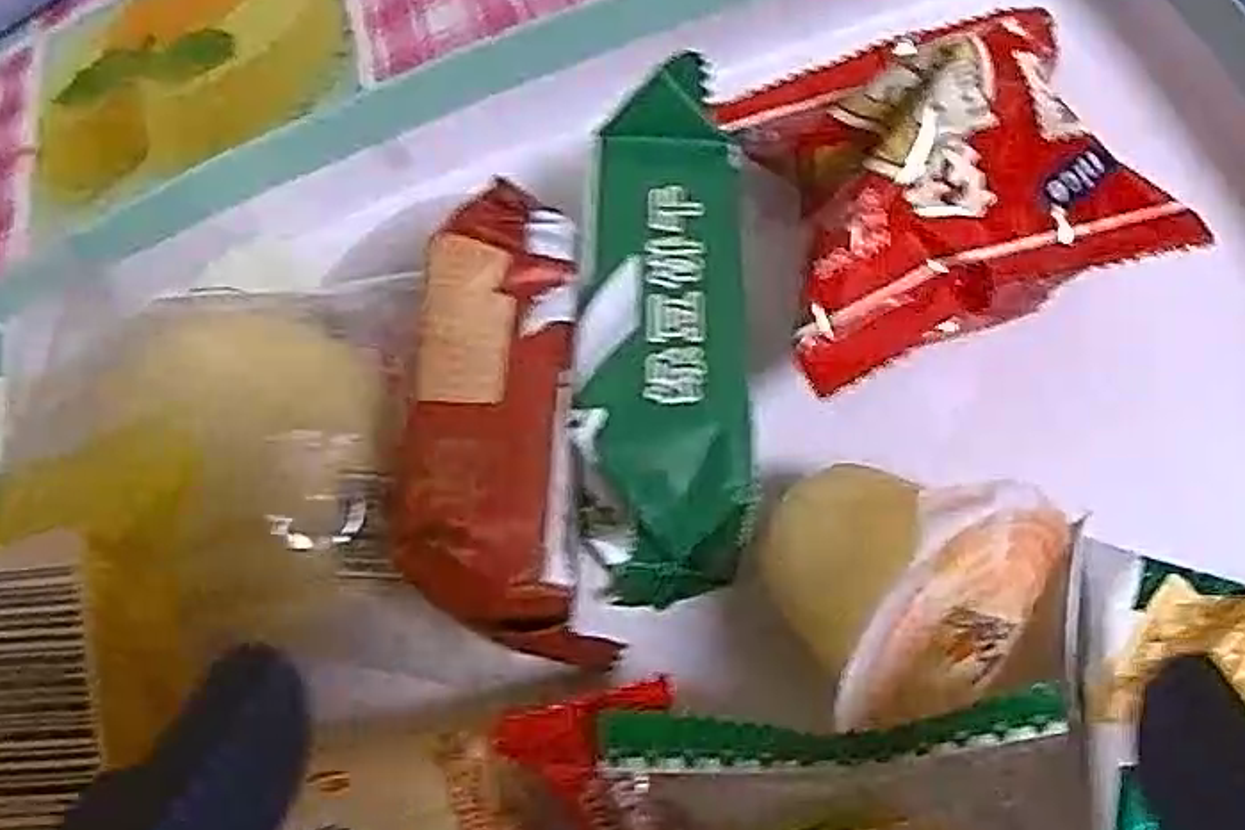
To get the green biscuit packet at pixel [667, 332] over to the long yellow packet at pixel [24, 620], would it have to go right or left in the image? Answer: left
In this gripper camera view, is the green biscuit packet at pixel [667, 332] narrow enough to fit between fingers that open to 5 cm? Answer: Yes.
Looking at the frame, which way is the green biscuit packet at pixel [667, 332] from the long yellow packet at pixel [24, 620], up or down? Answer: up
